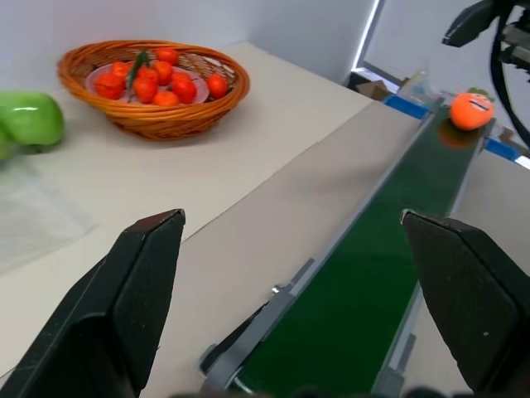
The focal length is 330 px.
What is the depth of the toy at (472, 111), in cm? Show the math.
Actual size ≈ 6.3 cm
Edges: (450, 111), (493, 111)
Size in pixels = 493 − 450 = 43 px
Depth = focal length × actual size ÷ size in pixels = 330 × 6.3 ÷ 43 = 48.3 cm
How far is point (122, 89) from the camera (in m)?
0.460
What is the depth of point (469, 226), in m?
0.079
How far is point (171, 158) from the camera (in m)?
0.436
